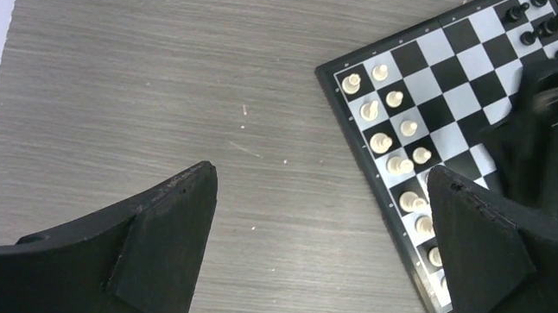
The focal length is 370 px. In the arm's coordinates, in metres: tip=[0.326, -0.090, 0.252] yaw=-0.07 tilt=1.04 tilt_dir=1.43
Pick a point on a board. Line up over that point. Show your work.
Board: pixel (453, 60)
Going straight down, the gripper lands at: (297, 181)
Offset right in the image ≈ 0.162 m
Offset up in the image ≈ 0.126 m
Image right, in the arm's axes = (cos(yaw), sin(yaw)) = (cos(-0.07), sin(-0.07)) = (0.998, -0.070)
Image up, in the arm's axes = (-sin(yaw), cos(yaw)) = (0.070, 0.998)
Move = offset right × image right + offset up × image up = 0.162 × (0.998, -0.070) + 0.126 × (0.070, 0.998) = (0.170, 0.114) m
Goal = tip + move = (0.326, -0.090) + (0.170, 0.114) = (0.496, 0.024) m
Length of the move = √(0.170² + 0.114²) = 0.205 m
Lined up before moving (within 0.02 m)? 0.205 ≥ 0.02, so no
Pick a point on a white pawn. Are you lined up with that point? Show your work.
White pawn: pixel (351, 82)
Going straight down, the gripper lands at: (297, 181)
Offset right in the image ≈ 0.049 m
Offset up in the image ≈ 0.093 m
Image right, in the arm's axes = (cos(yaw), sin(yaw)) = (cos(-0.07), sin(-0.07)) = (0.998, -0.070)
Image up, in the arm's axes = (-sin(yaw), cos(yaw)) = (0.070, 0.998)
Move = offset right × image right + offset up × image up = 0.049 × (0.998, -0.070) + 0.093 × (0.070, 0.998) = (0.055, 0.089) m
Goal = tip + move = (0.326, -0.090) + (0.055, 0.089) = (0.381, -0.001) m
Length of the move = √(0.055² + 0.089²) = 0.105 m
Lined up (within 0.02 m)? 0.105 ≥ 0.02, so no
